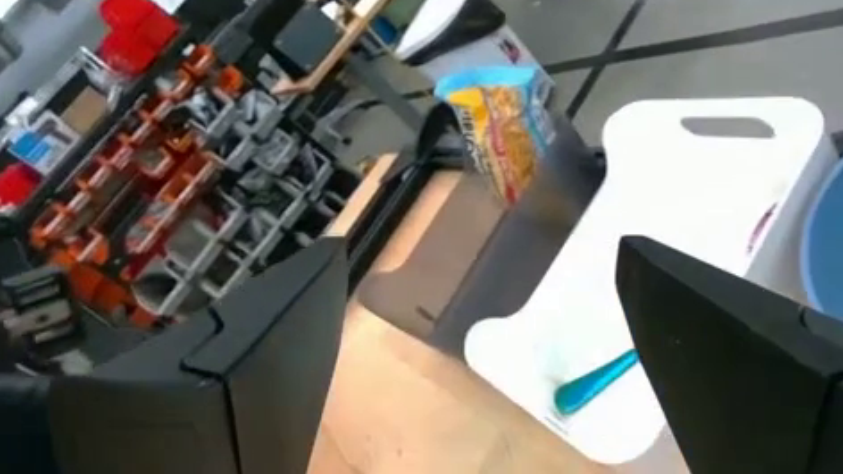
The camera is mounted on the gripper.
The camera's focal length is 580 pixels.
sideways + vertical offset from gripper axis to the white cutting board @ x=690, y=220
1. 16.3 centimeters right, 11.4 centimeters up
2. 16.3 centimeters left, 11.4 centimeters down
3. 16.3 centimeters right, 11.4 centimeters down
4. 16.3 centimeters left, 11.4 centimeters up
3
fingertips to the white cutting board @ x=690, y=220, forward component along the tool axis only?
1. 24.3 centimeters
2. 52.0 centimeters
1
